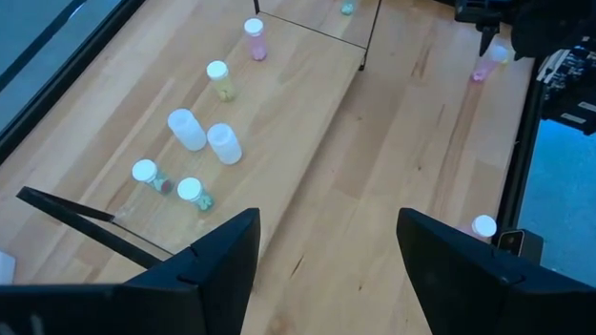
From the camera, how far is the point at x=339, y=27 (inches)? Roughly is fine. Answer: About 23 in from the camera.
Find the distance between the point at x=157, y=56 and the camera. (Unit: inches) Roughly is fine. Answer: The depth is 22 in.
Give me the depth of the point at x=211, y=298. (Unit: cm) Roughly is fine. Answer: Somewhere near 6 cm.
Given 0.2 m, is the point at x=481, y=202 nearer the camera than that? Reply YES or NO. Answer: NO
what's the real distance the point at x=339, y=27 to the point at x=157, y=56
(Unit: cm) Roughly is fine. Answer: About 33 cm apart.
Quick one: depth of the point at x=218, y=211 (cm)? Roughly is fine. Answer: Roughly 40 cm from the viewpoint.
